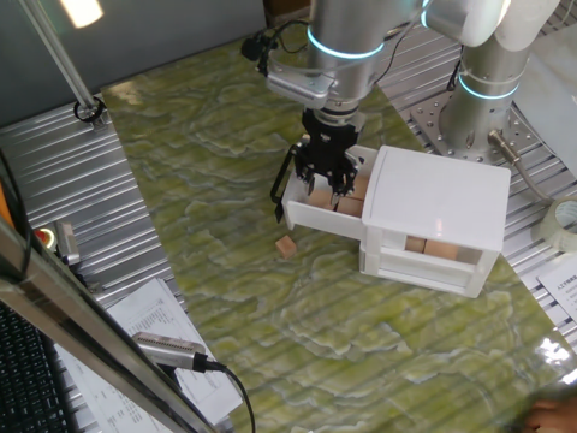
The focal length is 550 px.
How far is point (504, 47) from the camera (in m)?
0.999
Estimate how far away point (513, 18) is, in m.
0.931
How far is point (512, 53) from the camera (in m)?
1.014
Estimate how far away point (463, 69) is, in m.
1.108
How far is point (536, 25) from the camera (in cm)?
97.0
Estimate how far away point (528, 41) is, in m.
1.003
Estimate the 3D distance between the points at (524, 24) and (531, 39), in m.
0.061
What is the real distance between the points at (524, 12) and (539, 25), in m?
0.063
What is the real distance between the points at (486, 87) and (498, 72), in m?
0.044
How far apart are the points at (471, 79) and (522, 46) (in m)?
0.123
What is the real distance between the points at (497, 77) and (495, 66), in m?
0.028
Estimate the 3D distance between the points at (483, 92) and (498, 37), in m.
0.138
